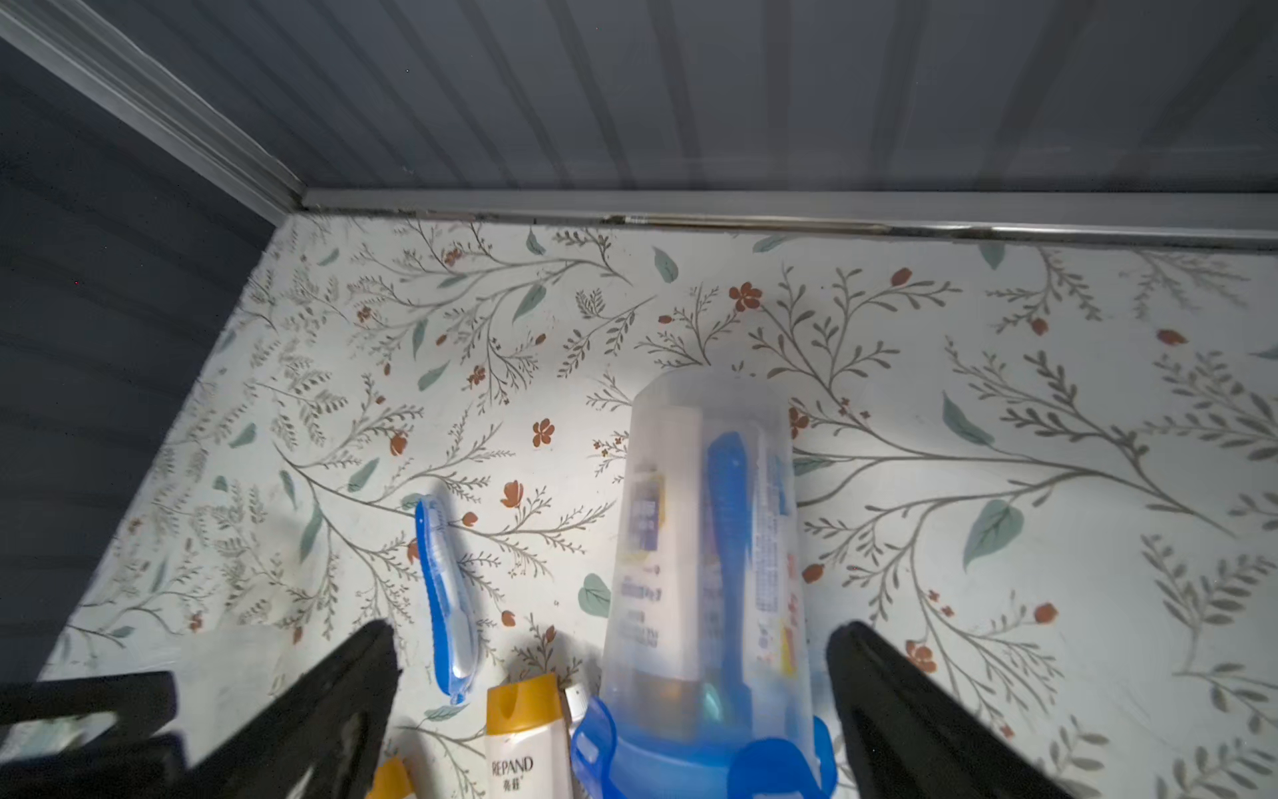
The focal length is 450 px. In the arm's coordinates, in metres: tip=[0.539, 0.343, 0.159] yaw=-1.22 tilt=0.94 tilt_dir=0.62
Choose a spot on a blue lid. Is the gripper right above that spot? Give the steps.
Blue lid: at (623, 770)
Where the gripper would land: (690, 635)
Gap right in the image ≈ -0.024 m
Gap up in the image ≈ -0.036 m
Image right, in the arm's axes = (cos(yaw), sin(yaw)) = (cos(-1.22), sin(-1.22)) = (0.344, -0.939)
Image up, in the arm's axes = (-sin(yaw), cos(yaw)) = (0.939, 0.344)
Move = gap right × image right + gap up × image up = -0.024 × (0.344, -0.939) + (-0.036) × (0.939, 0.344) = (-0.042, 0.010) m
New position = tip + move = (0.539, 0.343) + (-0.042, 0.010) = (0.497, 0.353) m
Length of the move = √((-0.042)² + 0.010²) = 0.043 m
Lined up (within 0.02 m)? 0.043 ≥ 0.02, so no
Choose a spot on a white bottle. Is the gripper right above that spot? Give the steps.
White bottle: at (526, 742)
Where the gripper would land: (690, 635)
Gap right in the image ≈ -0.090 m
Gap up in the image ≈ -0.044 m
Image right, in the arm's axes = (cos(yaw), sin(yaw)) = (cos(-1.22), sin(-1.22)) = (0.344, -0.939)
Image up, in the arm's axes = (-sin(yaw), cos(yaw)) = (0.939, 0.344)
Move = gap right × image right + gap up × image up = -0.090 × (0.344, -0.939) + (-0.044) × (0.939, 0.344) = (-0.072, 0.069) m
New position = tip + move = (0.539, 0.343) + (-0.072, 0.069) = (0.467, 0.412) m
Length of the move = √((-0.072)² + 0.069²) = 0.100 m
Lined up (within 0.02 m)? 0.100 ≥ 0.02, so no
